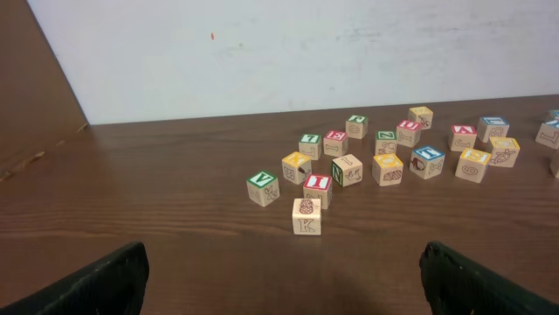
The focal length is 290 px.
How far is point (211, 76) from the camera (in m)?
0.598
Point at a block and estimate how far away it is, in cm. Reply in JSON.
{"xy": [306, 214], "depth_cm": 30.3}
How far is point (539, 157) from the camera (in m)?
0.392
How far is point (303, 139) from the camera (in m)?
0.442
